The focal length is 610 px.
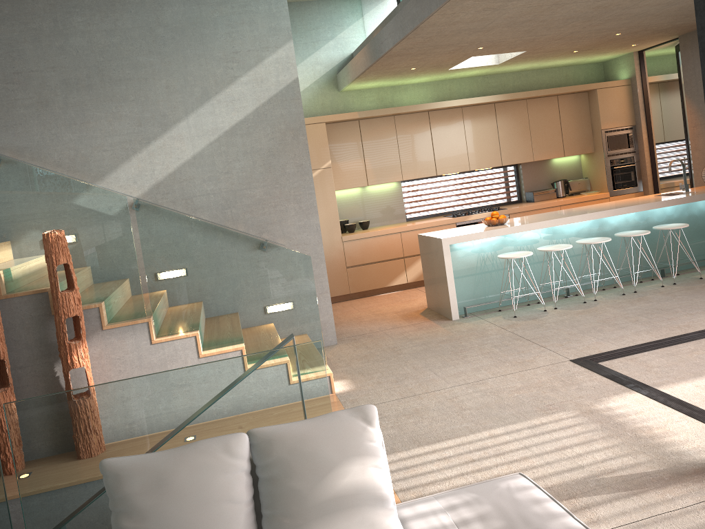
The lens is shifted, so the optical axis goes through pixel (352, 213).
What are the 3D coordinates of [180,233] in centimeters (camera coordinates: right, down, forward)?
(-132, 15, 466)

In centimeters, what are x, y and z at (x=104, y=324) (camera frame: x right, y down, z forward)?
(-182, 82, 447)

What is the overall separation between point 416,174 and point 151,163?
13.5 feet

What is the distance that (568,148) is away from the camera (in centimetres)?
936

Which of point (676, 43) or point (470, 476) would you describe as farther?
point (676, 43)

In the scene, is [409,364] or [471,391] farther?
[409,364]

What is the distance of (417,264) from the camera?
8.63 m

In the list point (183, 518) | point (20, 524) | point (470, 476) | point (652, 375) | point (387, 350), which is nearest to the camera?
point (183, 518)

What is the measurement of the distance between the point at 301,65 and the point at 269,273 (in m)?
4.78

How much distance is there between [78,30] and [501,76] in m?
6.21

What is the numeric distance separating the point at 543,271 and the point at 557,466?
395 cm

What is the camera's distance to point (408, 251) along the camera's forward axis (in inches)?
338

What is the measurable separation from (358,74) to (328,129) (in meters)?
1.08

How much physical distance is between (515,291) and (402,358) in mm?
2026

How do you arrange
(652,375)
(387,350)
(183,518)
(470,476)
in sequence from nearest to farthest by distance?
1. (183,518)
2. (470,476)
3. (652,375)
4. (387,350)

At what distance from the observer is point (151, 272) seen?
4.62m

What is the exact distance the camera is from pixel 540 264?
6982mm

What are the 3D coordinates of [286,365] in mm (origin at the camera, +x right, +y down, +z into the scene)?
(-298, 681, 2727)

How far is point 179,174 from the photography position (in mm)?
5925

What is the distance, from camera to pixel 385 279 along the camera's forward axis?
8531mm

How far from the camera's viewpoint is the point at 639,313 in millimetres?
5872

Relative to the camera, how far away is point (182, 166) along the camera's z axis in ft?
19.4

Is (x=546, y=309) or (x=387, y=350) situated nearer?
(x=387, y=350)
